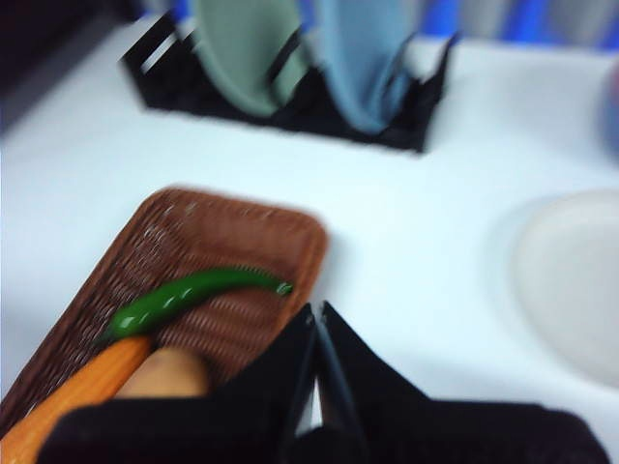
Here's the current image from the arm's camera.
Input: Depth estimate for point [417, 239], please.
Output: 45.8 centimetres
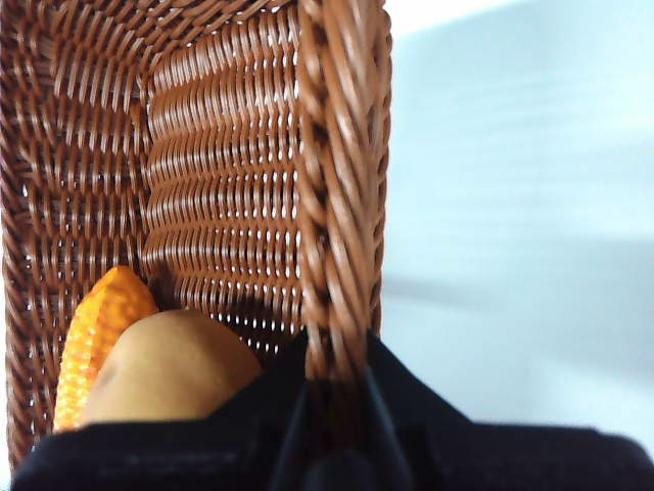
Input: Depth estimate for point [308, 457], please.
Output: 9.6 centimetres
